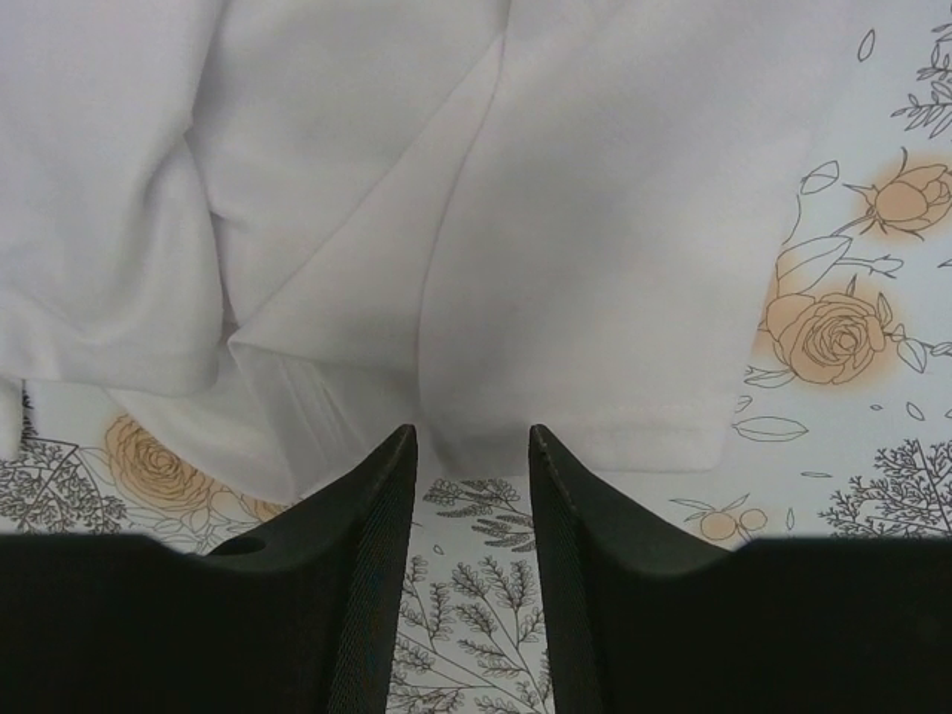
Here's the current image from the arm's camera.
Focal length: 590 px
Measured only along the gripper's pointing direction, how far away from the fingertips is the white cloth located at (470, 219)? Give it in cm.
4.4 centimetres
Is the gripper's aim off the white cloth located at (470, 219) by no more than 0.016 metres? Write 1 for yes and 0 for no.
0
